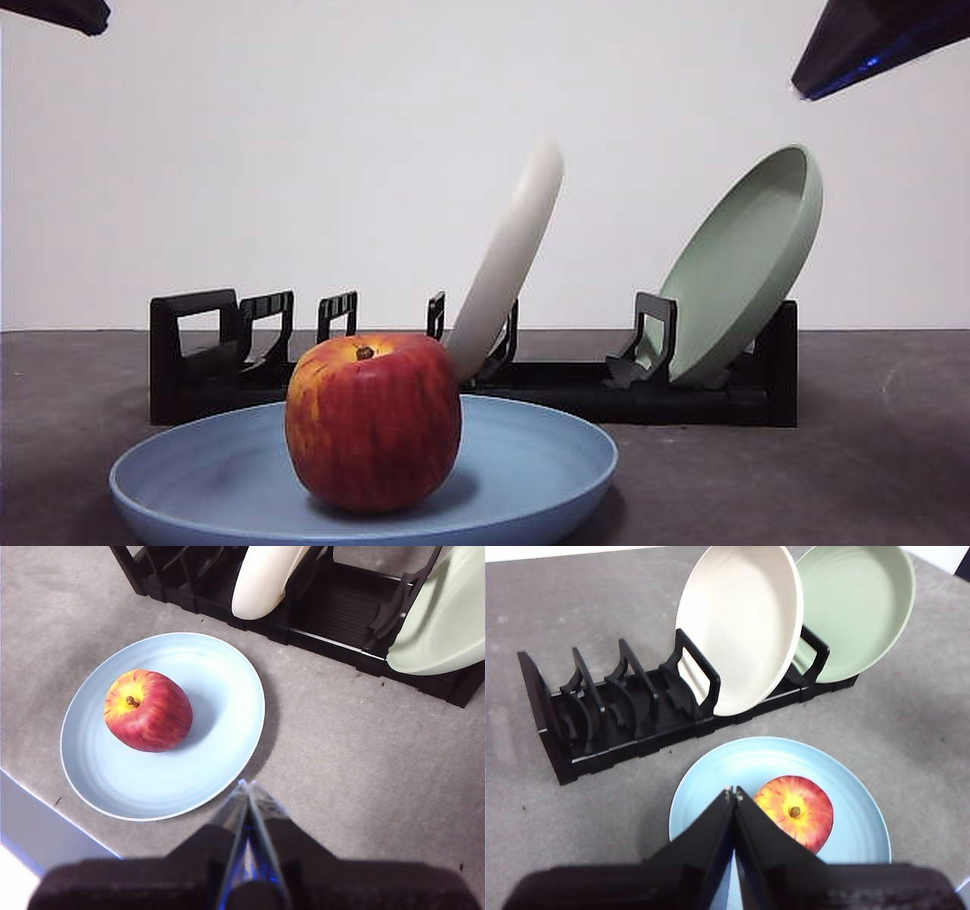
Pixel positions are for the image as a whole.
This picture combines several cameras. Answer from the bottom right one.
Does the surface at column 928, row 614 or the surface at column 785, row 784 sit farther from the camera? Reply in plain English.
Comparing the surface at column 785, row 784 and the surface at column 928, row 614, the more distant object is the surface at column 928, row 614.
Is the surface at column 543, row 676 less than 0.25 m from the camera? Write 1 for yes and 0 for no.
0
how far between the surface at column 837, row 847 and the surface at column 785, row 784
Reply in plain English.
The 3D distance between the surface at column 837, row 847 and the surface at column 785, row 784 comes to 0.092 m.
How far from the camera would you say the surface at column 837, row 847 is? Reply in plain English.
By my estimate, the surface at column 837, row 847 is 0.325 m from the camera.
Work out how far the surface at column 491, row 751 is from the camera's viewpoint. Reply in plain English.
The photo places the surface at column 491, row 751 at a depth of 0.356 m.
